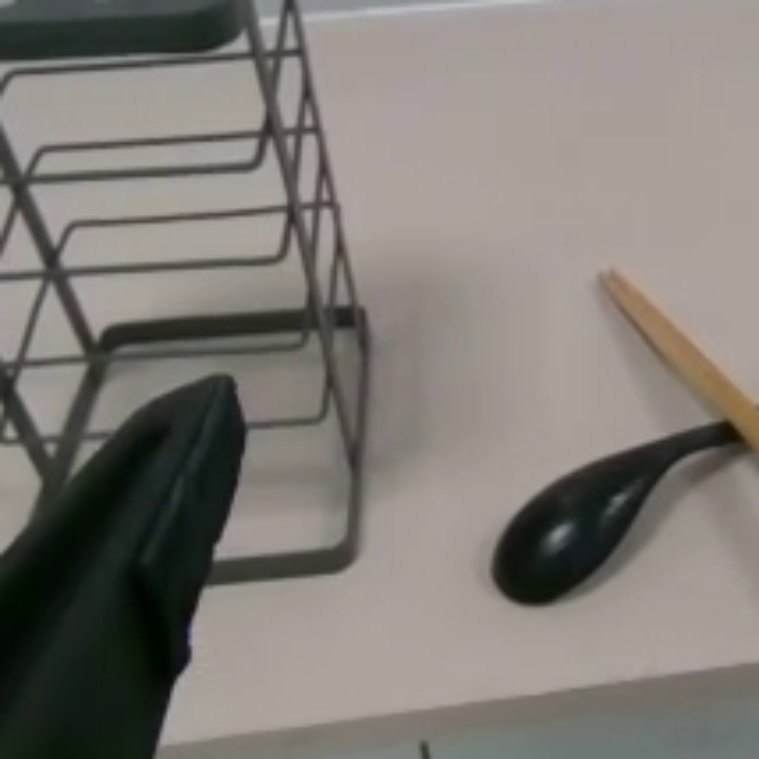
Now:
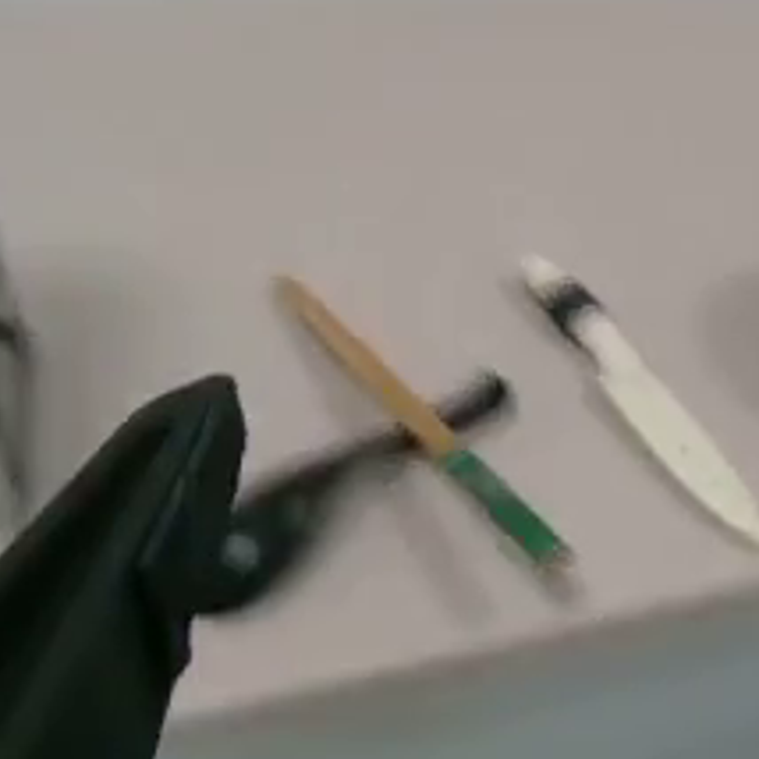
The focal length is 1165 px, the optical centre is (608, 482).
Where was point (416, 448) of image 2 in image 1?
[739, 444]
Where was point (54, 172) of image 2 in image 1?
[403, 170]
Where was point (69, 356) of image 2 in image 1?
[404, 341]
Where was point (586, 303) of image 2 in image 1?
out of view
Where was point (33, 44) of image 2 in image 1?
[390, 55]
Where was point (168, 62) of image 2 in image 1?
[510, 67]
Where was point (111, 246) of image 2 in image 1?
[450, 239]
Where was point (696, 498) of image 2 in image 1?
out of view
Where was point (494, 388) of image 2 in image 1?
out of view
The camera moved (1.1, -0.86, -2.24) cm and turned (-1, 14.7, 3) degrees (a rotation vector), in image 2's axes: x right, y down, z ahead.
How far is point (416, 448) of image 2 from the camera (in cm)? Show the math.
Match in image 1: (739, 444)
Lens distortion: small
With the camera's turn undone = (739, 444) rotated by (1, -14.7, -3) degrees = (436, 424)
Disparity in y = 424 - 448 = -24 px
Pixels from centre = 424 - 482 = -58 px
Depth = (focal length * move down - pixels from centre * move ahead) / disparity = (1165 * (-0.86) - (-58) * (-2.24)) / (-24) = (-1001.9 - 129.92) / (-24) = -1131.82 / (-24) = 47.2 cm
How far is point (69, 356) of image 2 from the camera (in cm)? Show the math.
Match in image 1: (404, 341)
Lens distortion: small
With the camera's turn undone = (404, 341) rotated by (1, -14.7, -3) degrees = (64, 328)
Disparity in y = 328 - 356 = -28 px
Pixels from centre = 328 - 482 = -154 px
Depth = (focal length * move down - pixels from centre * move ahead) / disparity = (1165 * (-0.86) - (-154) * (-2.24)) / (-28) = (-1001.9 - 344.96) / (-28) = -1346.86 / (-28) = 48.1 cm
